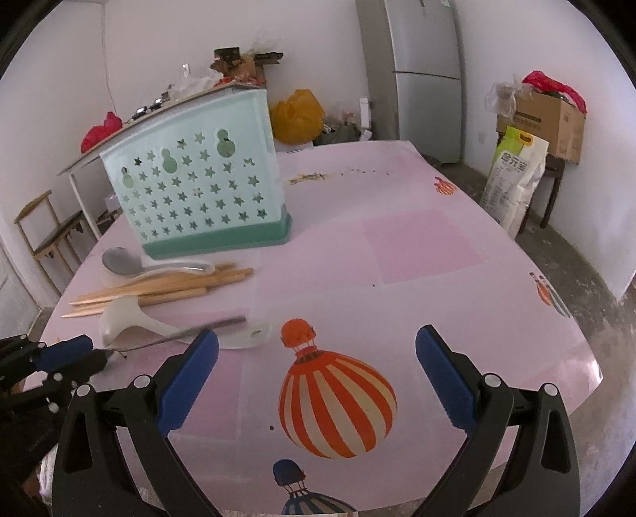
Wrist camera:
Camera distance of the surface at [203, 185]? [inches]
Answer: 7.6in
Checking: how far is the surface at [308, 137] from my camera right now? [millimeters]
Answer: 1580mm
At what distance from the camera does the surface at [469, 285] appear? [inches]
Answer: 6.2in
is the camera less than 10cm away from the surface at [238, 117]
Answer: No
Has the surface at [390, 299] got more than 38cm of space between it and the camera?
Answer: No
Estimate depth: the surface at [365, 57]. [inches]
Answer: 59.6in
